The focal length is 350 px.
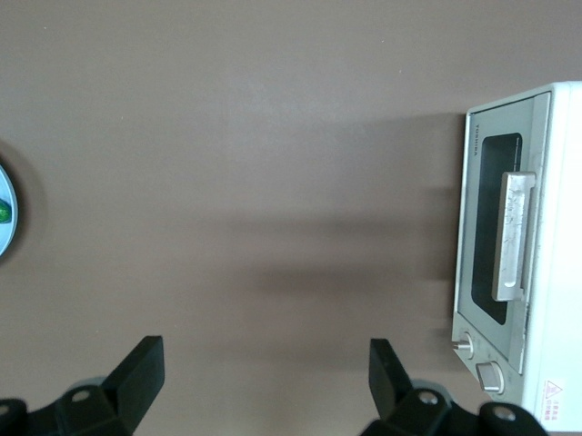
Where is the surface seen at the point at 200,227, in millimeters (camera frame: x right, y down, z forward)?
(-149, 14, 551)

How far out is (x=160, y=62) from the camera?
0.513m

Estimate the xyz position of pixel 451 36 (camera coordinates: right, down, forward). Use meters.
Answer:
(0.227, -0.264, 0.503)

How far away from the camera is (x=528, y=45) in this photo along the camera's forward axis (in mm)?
504

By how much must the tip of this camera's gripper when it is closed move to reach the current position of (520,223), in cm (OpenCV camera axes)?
(23.9, -4.8, 19.9)

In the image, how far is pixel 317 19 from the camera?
502mm

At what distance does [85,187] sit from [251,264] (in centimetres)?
28.6

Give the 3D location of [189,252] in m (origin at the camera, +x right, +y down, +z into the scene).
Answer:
(-0.168, 0.055, 0.557)

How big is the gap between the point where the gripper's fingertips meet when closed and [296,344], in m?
0.453

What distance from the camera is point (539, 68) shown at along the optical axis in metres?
0.507

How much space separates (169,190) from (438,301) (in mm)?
463

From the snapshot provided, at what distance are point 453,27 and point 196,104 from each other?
15.36 inches

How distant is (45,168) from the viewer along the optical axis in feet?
1.767

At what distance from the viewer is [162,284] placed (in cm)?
56.6

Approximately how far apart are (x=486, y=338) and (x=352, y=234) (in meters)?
0.227

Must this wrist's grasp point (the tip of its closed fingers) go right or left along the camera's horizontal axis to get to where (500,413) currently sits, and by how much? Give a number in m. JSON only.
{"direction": "right", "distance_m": 0.062}

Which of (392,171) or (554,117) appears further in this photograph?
(392,171)

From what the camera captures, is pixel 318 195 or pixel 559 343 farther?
pixel 318 195

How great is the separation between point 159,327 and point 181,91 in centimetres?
37.9

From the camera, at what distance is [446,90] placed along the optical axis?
1.687ft

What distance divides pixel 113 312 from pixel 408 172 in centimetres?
52.6

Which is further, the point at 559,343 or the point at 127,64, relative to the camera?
the point at 127,64

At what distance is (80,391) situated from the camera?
3.71 inches

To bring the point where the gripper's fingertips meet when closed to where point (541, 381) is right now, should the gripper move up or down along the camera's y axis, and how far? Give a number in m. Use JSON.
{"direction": "down", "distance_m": 0.117}

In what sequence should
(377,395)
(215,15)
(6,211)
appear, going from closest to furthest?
(377,395) → (215,15) → (6,211)

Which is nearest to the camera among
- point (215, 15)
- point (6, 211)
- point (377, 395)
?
point (377, 395)

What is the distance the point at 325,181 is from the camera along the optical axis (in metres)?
0.537
